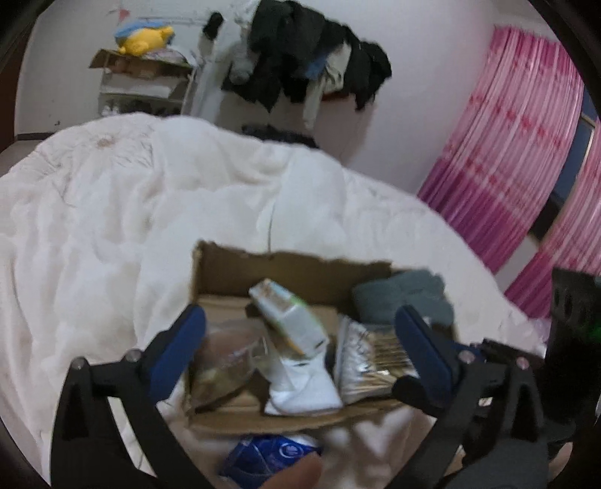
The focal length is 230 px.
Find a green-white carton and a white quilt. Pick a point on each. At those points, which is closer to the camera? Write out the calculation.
Green-white carton: at (289, 316), depth ≈ 14.2 cm
White quilt: at (150, 210), depth ≈ 28.3 cm
Depths: 14.2 < 28.3
Answer: green-white carton
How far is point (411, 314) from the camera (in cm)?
9.5
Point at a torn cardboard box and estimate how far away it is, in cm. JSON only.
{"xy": [300, 267], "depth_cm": 19.1}
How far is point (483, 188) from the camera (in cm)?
173.4
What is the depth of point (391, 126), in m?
1.975
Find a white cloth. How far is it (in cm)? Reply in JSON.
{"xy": [304, 387], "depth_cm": 12.3}
